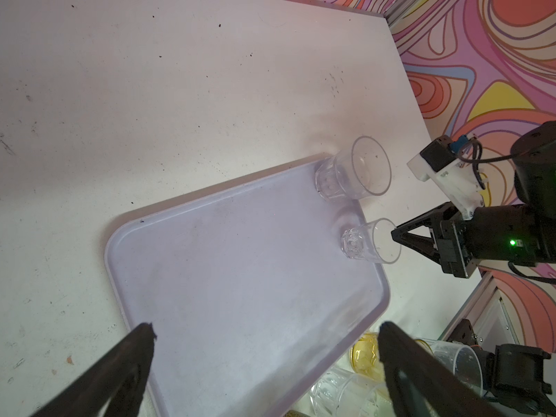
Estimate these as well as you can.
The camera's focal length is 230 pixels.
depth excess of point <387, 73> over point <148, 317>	35 centimeters
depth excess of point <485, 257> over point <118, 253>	4 centimeters
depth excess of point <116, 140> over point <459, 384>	19 centimeters
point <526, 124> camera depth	55 centimeters
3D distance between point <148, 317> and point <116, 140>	19 centimeters
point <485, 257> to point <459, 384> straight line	28 centimeters
